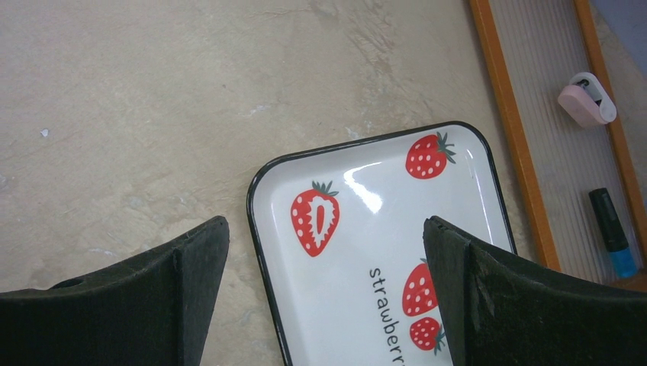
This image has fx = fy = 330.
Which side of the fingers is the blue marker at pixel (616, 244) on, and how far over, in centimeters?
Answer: 33.9 centimeters to the right.
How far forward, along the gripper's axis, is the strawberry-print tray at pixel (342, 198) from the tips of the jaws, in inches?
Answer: Roughly 4.2 inches.
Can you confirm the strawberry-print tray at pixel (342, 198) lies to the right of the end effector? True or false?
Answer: true
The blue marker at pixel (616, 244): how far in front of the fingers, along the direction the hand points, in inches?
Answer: Roughly 4.2 inches.
